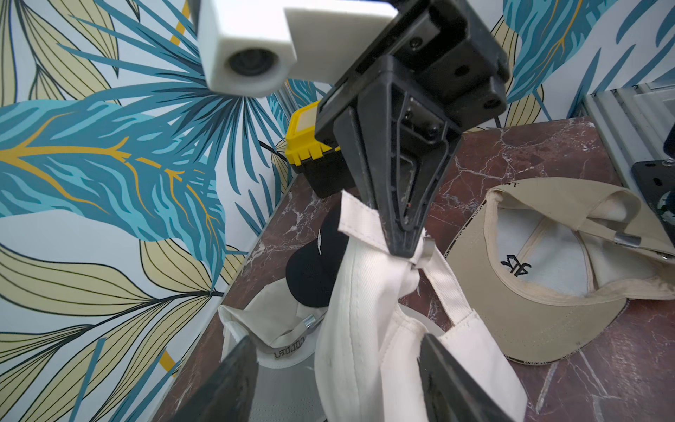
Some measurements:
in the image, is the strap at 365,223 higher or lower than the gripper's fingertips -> higher
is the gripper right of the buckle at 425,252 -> no
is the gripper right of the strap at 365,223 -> no
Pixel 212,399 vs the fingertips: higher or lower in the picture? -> lower
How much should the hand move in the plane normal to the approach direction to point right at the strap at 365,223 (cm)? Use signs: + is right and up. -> (1, 3)
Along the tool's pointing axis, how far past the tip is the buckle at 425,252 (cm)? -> 5
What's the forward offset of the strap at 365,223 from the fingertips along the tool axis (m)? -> 0.03
